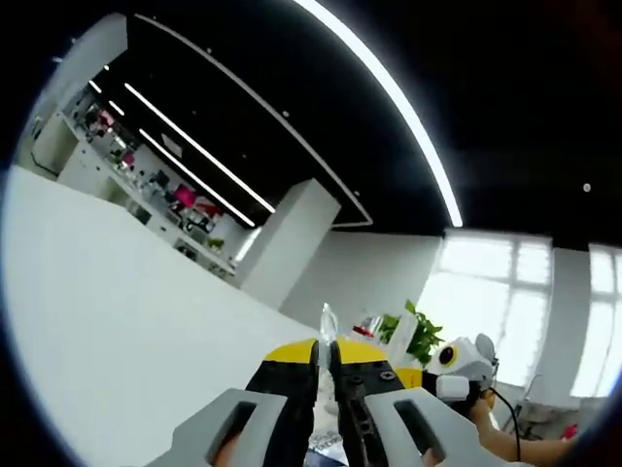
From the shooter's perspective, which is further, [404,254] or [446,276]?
[404,254]

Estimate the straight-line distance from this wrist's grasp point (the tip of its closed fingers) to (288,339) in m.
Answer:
0.484

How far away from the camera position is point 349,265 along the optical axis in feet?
10.722

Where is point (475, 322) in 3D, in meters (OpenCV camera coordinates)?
(1.675, 0.846, 1.643)

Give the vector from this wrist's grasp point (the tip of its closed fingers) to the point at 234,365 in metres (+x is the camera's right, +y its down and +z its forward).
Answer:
(-0.108, 0.106, 0.092)

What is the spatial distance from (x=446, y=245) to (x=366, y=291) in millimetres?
1284

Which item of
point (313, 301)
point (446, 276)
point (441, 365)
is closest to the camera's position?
point (441, 365)

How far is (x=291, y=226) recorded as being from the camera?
9.639 ft

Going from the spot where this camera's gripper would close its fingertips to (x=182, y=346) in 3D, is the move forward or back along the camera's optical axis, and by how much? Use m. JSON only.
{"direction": "forward", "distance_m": 0.049}

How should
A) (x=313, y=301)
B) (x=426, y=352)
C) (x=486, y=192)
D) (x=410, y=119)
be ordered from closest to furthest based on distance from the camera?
(x=426, y=352), (x=410, y=119), (x=486, y=192), (x=313, y=301)

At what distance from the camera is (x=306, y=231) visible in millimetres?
3070

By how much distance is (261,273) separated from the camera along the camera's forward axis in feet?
8.979

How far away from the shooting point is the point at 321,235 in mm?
3211

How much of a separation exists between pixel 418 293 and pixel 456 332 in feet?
2.344

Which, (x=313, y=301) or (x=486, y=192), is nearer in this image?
(x=486, y=192)

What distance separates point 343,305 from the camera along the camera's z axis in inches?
112.91

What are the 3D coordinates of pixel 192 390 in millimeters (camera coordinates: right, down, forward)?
(-109, 124, 116)

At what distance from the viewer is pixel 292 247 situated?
2.967 meters

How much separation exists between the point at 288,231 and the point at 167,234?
1650 mm

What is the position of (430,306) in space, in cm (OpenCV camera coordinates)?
(128.8, 73.9, 210.9)

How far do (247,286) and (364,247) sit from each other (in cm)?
189.9

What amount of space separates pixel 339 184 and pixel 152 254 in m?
2.699

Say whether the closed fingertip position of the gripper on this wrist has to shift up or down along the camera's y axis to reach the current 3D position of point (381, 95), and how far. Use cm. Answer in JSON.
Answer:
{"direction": "up", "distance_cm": 151.6}

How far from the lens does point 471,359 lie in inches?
5.76

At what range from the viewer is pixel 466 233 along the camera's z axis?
7.538ft

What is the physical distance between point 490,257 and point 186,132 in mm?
5747

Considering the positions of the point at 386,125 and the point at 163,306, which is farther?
the point at 386,125
